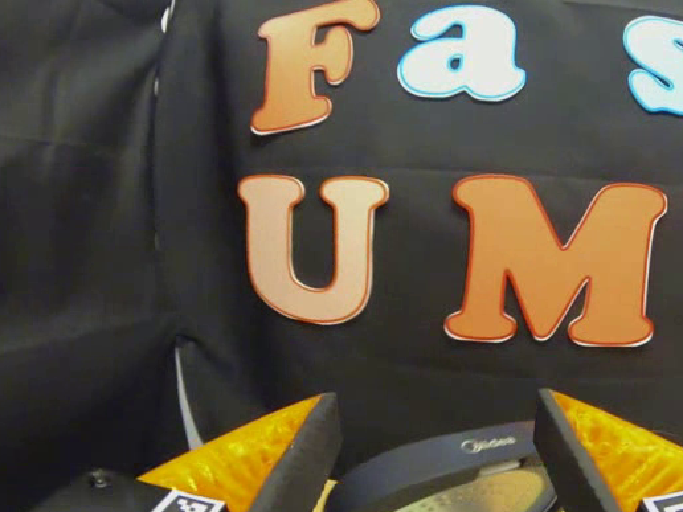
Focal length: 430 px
Need depth of pixel (487, 365) from the camera. In m, please. 0.651
Which is further into the scene, pixel (201, 84) or pixel (500, 117)? pixel (201, 84)
Between pixel (201, 84) and pixel (110, 323), what's the distance? In m, please. 0.599
Of pixel (585, 58) and pixel (110, 323), which sits deeper in the scene? pixel (110, 323)
